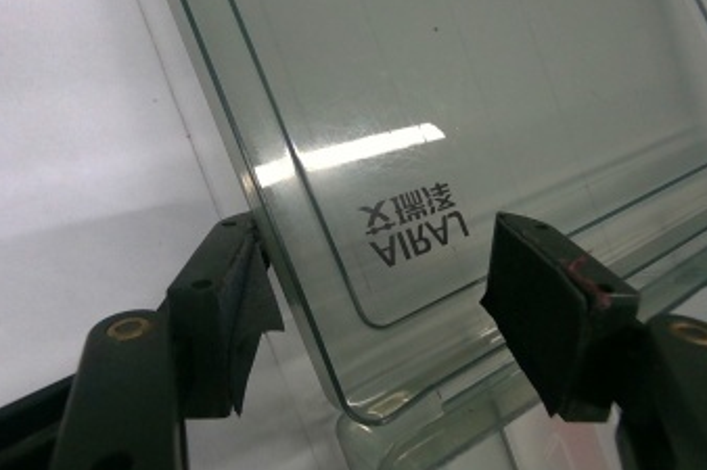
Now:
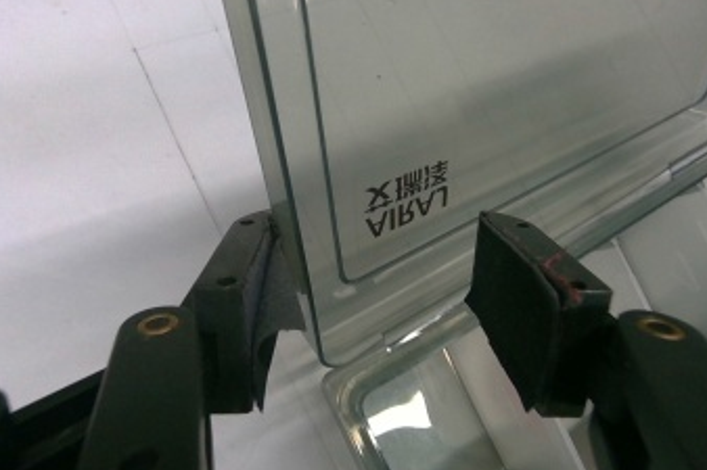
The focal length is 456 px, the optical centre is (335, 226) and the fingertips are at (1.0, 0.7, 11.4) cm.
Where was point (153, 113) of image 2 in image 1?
[140, 40]
